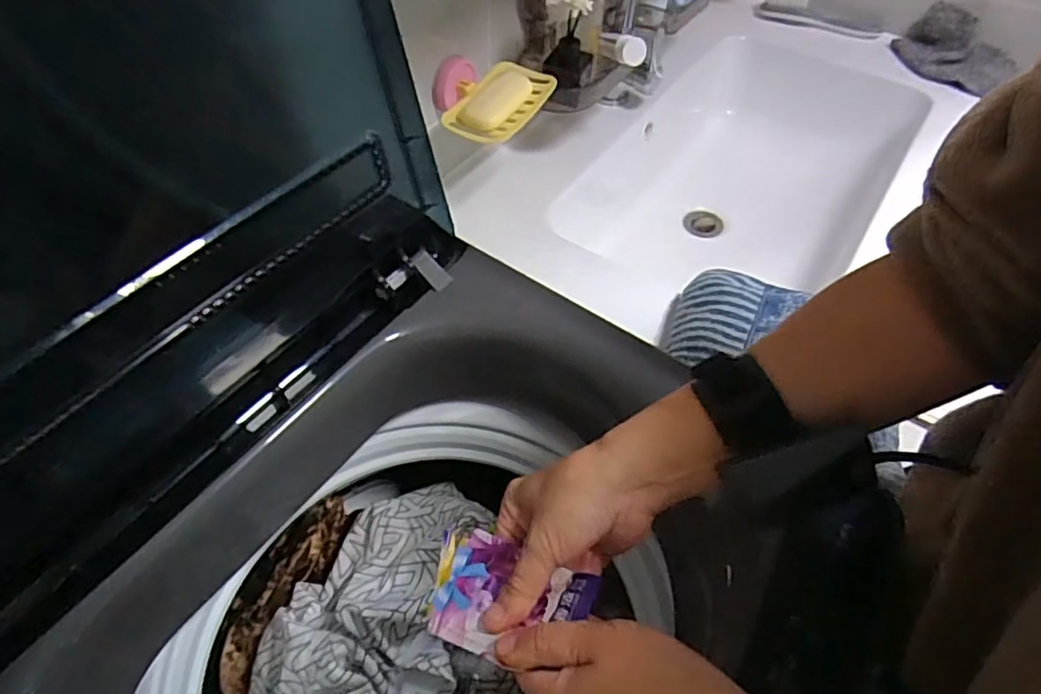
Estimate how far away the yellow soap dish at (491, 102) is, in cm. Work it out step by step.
Endpoints: (441, 123), (556, 79)
True span ≈ 12.6 cm
Span in the image = √((556 - 441)² + (123 - 79)²) = 123 px
Focal length ≈ 620 px
Distance = focal length · true span / span in the image = 620 · 12.6 / 123 = 63.5 cm
